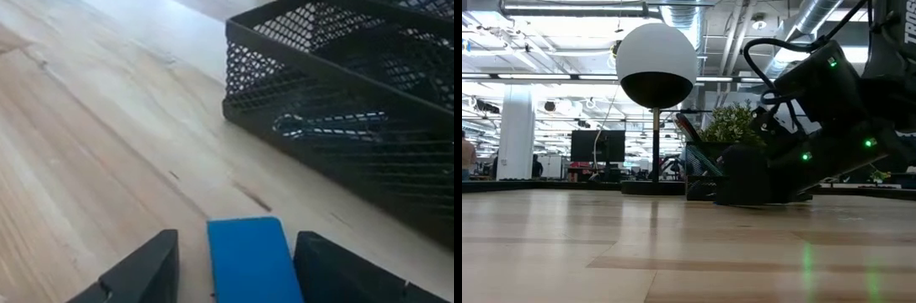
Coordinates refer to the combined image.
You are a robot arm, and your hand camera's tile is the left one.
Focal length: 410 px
(1) Compute the depth of the blue eraser at (261,301) in camera coordinates. I need it in inches. Round it.
Solution: Maybe 4 inches.
